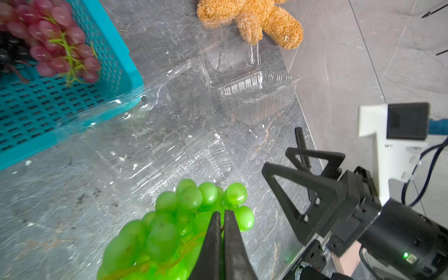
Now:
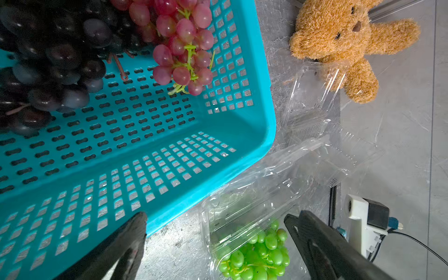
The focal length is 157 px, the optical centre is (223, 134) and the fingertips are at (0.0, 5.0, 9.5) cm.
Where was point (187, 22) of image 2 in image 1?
[44, 22]
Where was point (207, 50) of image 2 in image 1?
[84, 42]
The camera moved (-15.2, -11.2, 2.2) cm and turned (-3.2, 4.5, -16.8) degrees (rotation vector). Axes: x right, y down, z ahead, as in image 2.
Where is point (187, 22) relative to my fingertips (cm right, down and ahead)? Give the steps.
Match in image 1: (44, 22)
Lens distortion: small
Without the rotation = (44, 22) rotated by (3.2, -4.5, 16.8) degrees = (51, -61)
Disparity in x = 51 - 187 = -136 px
Pixels from centre = 51 - 223 = -172 px
Depth = (focal length * move right - pixels from centre * move ahead) / disparity = (157 * (-15.2) - (-172) * 2.2) / (-136) = (-2386.4 - (-378.4)) / (-136) = -2008 / (-136) = 14.8 cm
Right of the camera ≈ -3.4 cm
Down from the camera ≈ -9.9 cm
From the fingertips = (right, down, depth) - fingertips = (-3.4, -9.9, 14.8) - (0.0, 5.0, 9.5) = (-3.4, -14.9, 5.3) cm
Between the fingers? no
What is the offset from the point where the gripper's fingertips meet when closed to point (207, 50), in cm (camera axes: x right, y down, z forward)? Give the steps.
Match in image 1: (84, 42)
Lens distortion: small
Without the rotation = (84, 42) rotated by (3.2, -4.5, 16.8) degrees = (92, -21)
Disparity in x = 92 - 207 = -115 px
Pixels from centre = 92 - 223 = -131 px
Depth = (focal length * move right - pixels from centre * move ahead) / disparity = (157 * (-15.2) - (-131) * 2.2) / (-115) = (-2386.4 - (-288.2)) / (-115) = -2098.2 / (-115) = 18.2 cm
Right of the camera ≈ -1.8 cm
Down from the camera ≈ -9.1 cm
From the fingertips = (right, down, depth) - fingertips = (-1.8, -9.1, 18.2) - (0.0, 5.0, 9.5) = (-1.8, -14.1, 8.7) cm
Between the fingers? no
